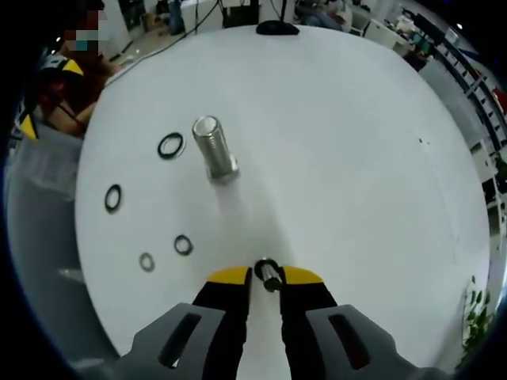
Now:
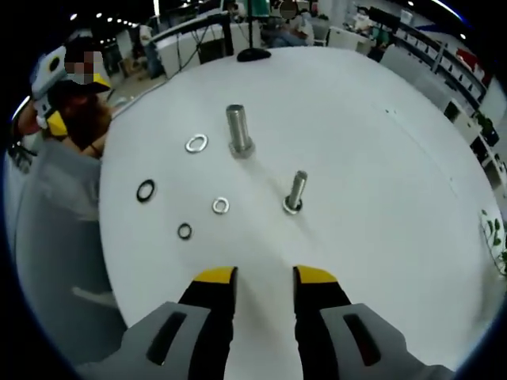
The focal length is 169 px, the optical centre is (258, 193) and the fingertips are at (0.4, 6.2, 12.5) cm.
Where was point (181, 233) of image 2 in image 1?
[143, 261]
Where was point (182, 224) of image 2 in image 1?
[144, 253]
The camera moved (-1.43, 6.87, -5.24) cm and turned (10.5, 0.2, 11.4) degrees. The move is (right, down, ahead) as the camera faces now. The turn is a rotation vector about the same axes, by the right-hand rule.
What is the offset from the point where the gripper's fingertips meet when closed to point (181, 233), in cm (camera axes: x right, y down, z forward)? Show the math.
Same point in image 1: (143, 261)
Lens distortion: too large to triangulate
Depth by eye ≈ 16.5 cm
Right of the camera ≈ -8.3 cm
Down from the camera ≈ 4.2 cm
From the fingertips = (right, down, depth) - fingertips = (-8.3, 4.2, 16.5) - (0.4, 6.2, 12.5) = (-8.7, -2.0, 4.0) cm
If I closed now, would that point be between the fingertips? no
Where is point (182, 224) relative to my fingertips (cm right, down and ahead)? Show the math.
Same point in image 1: (144, 253)
Lens distortion: too large to triangulate
Depth by eye ≈ 17.0 cm
Right of the camera ≈ -8.4 cm
Down from the camera ≈ 3.4 cm
From the fingertips = (right, down, depth) - fingertips = (-8.4, 3.4, 17.0) - (0.4, 6.2, 12.5) = (-8.8, -2.8, 4.5) cm
If I closed now, would that point be between the fingertips? no
